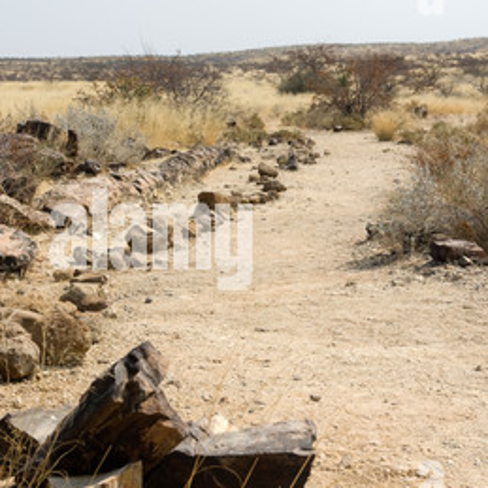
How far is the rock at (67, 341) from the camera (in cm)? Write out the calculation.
Endpoints: (64, 309), (64, 367)
Physical size ≈ 34.4 cm
Size in pixels = 367 − 309 = 58 px
Focal length ≈ 770 px
Distance = focal length × physical size / size in pixels = 770 × 34.4 / 58 = 456.7 cm
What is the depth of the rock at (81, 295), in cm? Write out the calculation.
Endpoints: (59, 297), (108, 300)
Physical size ≈ 35.6 cm
Size in pixels = √((108 − 59)² + (300 − 297)²) = 49 px
Distance = focal length × physical size / size in pixels = 770 × 35.6 / 49 = 559.4 cm
